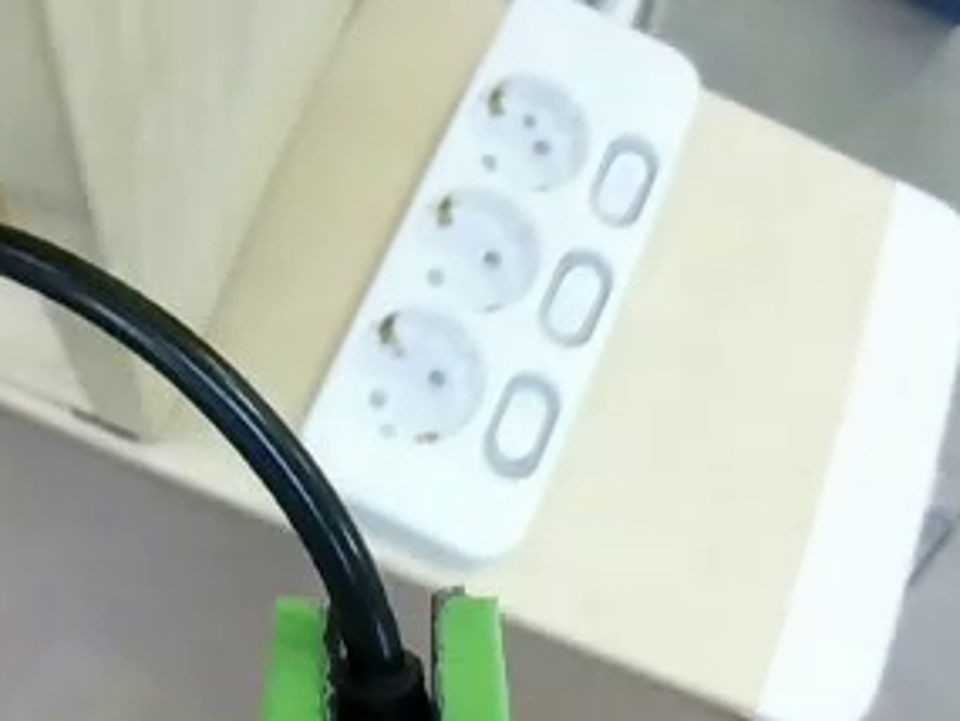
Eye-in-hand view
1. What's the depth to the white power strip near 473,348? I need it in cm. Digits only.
34.4
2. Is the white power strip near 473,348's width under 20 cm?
yes
